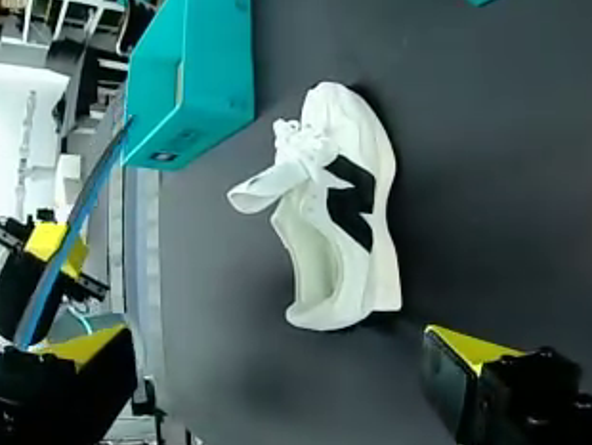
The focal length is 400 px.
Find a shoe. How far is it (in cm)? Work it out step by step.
Pixel: (329, 184)
Endpoints: (285, 121), (377, 310)
Size in the image = √((377 - 285)² + (310 - 121)²) = 210 px
Physical size ≈ 23.6 cm
Depth = focal length · physical size / size in the image = 400 · 23.6 / 210 = 45.0 cm
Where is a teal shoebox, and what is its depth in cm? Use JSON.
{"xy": [193, 60], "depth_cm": 63.1}
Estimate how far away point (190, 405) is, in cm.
83.7
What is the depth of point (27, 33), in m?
3.81
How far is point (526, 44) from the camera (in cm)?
31.4
